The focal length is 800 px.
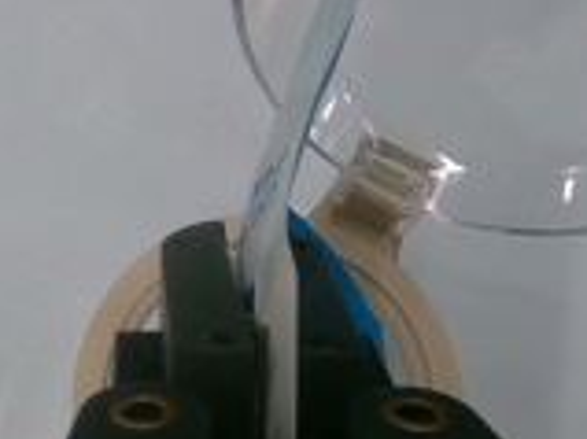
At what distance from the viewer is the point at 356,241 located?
0.174 m

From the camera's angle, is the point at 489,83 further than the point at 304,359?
Yes

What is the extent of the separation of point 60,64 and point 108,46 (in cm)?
1.8

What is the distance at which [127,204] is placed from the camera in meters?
0.266

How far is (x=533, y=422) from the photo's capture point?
0.264m

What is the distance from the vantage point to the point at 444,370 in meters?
0.169

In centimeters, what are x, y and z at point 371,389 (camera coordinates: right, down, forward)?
(0.9, 1.9, 9.1)

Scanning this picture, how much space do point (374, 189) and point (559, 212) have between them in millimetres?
36

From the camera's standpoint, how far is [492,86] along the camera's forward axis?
0.299 meters

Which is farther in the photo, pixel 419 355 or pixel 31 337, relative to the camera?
pixel 31 337

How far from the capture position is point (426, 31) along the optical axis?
0.301 meters

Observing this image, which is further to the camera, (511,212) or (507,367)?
(507,367)

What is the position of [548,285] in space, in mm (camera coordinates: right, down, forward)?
(83, 23, 279)

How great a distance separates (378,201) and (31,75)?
6.23 inches

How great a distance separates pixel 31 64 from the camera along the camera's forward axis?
0.276 meters

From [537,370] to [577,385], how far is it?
14mm

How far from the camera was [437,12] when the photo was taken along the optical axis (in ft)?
0.998

